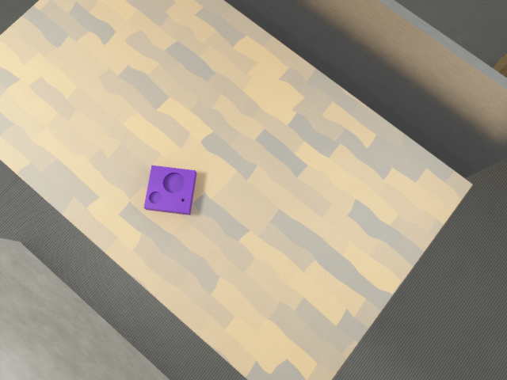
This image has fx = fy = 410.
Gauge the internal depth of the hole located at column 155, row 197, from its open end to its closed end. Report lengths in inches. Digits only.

0.3

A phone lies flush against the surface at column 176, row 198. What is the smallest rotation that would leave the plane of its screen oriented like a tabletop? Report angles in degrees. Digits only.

0

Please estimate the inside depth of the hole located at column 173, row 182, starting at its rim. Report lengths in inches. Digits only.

0.4

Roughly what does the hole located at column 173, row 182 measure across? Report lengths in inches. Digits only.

1.8

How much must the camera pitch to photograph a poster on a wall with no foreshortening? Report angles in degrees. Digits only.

77

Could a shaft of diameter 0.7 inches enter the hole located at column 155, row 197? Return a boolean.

true

